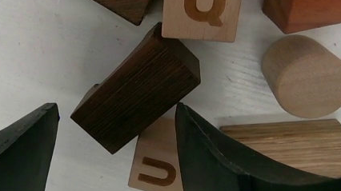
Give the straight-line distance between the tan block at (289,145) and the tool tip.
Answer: approx. 3.5 inches
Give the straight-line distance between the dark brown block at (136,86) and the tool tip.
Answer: approx. 0.7 inches
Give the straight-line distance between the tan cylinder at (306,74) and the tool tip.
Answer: approx. 3.3 inches
